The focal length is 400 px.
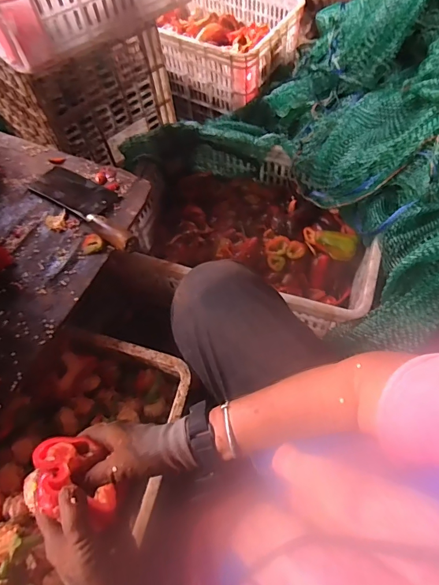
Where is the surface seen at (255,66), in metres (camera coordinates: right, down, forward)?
(0.099, -0.620, 1.080)

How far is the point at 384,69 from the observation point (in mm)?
729

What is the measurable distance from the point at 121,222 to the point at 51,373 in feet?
0.866

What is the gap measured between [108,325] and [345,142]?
644mm

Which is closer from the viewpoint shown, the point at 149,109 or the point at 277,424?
the point at 277,424

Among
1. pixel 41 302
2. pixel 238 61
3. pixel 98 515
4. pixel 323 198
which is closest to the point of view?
pixel 98 515

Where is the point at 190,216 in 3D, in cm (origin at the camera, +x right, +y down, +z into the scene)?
(-6.4, -17.1, 89.6)

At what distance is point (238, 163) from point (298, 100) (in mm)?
184

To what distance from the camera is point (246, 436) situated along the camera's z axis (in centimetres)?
40.5

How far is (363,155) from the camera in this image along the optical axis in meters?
0.676

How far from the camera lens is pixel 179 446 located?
41.6cm

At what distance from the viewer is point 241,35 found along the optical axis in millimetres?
1240

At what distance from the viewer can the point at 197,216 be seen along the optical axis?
0.897 meters

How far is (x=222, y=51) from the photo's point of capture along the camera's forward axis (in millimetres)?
1037

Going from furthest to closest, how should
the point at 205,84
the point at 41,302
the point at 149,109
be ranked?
the point at 205,84, the point at 149,109, the point at 41,302

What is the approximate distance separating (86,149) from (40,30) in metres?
0.294

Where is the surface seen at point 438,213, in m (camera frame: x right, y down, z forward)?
(0.354, -0.127, 0.617)

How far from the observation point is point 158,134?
33.90 inches

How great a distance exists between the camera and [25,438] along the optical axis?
1.905ft

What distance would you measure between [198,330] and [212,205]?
488 millimetres

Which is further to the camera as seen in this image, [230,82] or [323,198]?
[230,82]

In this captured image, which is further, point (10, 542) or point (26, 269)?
point (26, 269)

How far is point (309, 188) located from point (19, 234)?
54.1 centimetres
